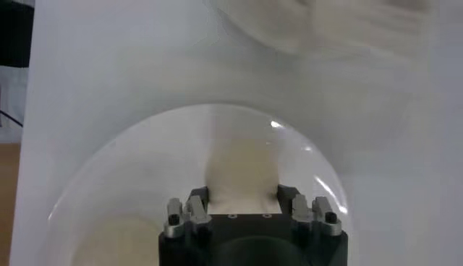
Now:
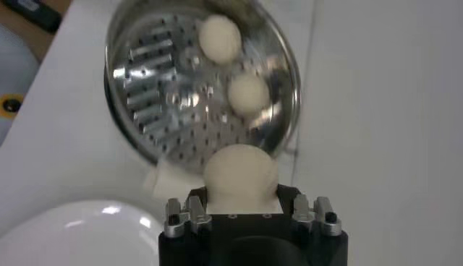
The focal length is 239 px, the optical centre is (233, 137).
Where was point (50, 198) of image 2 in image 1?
[126, 116]
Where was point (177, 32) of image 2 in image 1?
out of view
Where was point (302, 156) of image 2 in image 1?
out of view
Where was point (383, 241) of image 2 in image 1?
out of view
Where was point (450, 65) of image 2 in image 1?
out of view
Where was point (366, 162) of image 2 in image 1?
out of view
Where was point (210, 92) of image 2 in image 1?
out of view
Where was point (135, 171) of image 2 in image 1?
[245, 60]
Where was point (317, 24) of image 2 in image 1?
out of view
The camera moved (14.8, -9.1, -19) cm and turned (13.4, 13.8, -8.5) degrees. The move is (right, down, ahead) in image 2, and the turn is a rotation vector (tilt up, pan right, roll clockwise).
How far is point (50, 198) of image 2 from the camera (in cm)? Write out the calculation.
Match in image 1: (126, 116)
Lens distortion: small
With the camera's turn undone = (126, 116) rotated by (-13.4, -13.8, 8.5) degrees = (48, 151)
Shift in y = 151 - 198 = -47 px
Pixels from centre = 151 - 137 = 14 px
Depth = (focal length * move down - pixels from centre * move ahead) / shift = (239 * (-9.1) - 14 * (-19)) / (-47) = (-2174.9 - (-266)) / (-47) = -1908.9 / (-47) = 40.6 cm
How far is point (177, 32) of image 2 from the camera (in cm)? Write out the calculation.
Match in image 1: out of view, so can't triangulate
Depth by eye ~ 39.1 cm
